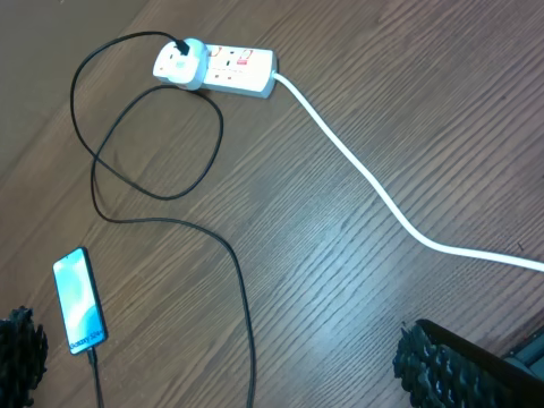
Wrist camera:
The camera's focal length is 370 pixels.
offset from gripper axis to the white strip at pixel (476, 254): right by 255 mm; down by 136 mm
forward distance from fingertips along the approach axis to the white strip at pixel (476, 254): 253 mm
